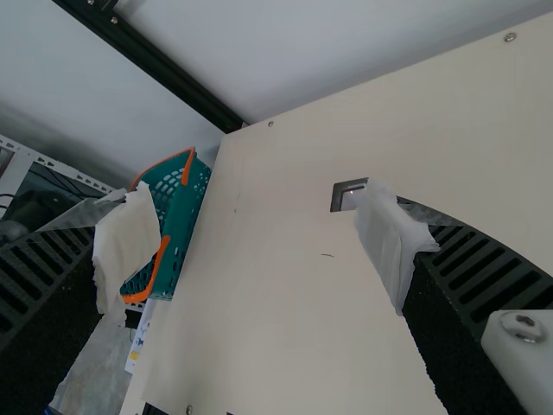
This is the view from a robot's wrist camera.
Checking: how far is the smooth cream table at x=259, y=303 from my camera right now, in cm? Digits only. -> 55.2
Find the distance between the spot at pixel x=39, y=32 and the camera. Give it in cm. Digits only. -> 73.9
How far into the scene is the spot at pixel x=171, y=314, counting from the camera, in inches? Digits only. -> 27.5
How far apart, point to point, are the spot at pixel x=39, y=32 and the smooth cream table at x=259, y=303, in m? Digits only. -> 0.756
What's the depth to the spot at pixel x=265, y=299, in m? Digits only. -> 0.547
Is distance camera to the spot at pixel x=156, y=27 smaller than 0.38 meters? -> No.
